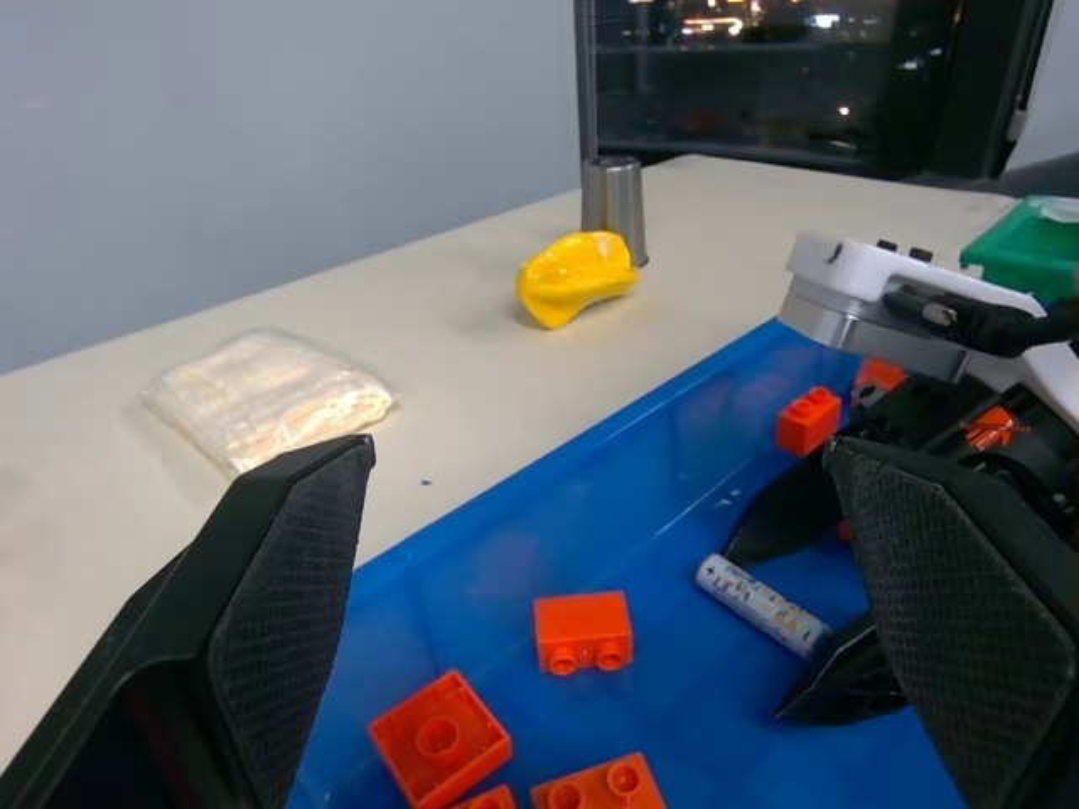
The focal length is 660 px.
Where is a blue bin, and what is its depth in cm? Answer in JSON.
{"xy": [624, 509], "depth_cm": 24.5}
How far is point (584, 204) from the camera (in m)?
0.52
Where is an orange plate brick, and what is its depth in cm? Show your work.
Location: (440, 742)
Edges: (393, 775), (488, 711)
Span in pixels = √((488 − 393)² + (775 − 711)²) = 115 px
True span ≈ 3.0 cm
Distance = focal length × true span ÷ span in pixels = 660 × 3.0 ÷ 115 = 17.2 cm
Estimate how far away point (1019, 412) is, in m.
0.17
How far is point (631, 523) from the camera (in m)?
0.25
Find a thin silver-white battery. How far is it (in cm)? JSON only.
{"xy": [720, 577], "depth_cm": 23.1}
